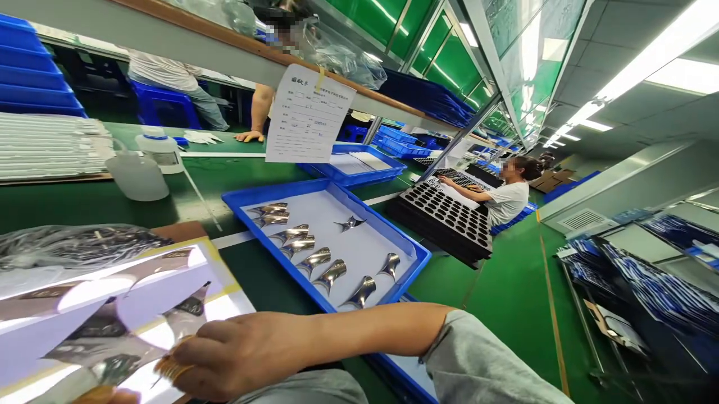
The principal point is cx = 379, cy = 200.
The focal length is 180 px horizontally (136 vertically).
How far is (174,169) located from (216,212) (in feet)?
0.827

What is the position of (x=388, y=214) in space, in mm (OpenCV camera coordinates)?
(40, 79, 779)

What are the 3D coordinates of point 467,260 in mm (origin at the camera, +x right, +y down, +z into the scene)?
(372, 338, 754)

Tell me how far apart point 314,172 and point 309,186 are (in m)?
0.140

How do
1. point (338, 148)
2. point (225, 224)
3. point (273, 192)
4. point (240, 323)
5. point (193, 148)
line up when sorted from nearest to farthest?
point (240, 323)
point (225, 224)
point (273, 192)
point (193, 148)
point (338, 148)

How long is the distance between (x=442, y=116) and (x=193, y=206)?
0.843 m

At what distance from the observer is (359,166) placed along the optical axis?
3.358 ft

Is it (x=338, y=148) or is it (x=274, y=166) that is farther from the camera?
(x=338, y=148)

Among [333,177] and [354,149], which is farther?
[354,149]

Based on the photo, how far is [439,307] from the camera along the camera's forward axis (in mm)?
287

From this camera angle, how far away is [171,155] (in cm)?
54.8

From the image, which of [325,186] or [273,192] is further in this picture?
[325,186]

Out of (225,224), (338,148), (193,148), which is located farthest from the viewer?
(338,148)

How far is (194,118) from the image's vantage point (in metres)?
1.755

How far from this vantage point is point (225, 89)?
2.766m

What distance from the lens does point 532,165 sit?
1.268 meters

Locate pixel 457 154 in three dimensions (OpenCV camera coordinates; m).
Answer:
(0.404, -0.315, 0.925)

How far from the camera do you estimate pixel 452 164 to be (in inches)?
40.82

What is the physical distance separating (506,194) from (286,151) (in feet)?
4.912

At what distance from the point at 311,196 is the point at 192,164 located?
449 mm

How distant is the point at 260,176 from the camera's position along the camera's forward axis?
807mm

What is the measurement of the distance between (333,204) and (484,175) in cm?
216.5

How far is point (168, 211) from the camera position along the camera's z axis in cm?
53.2
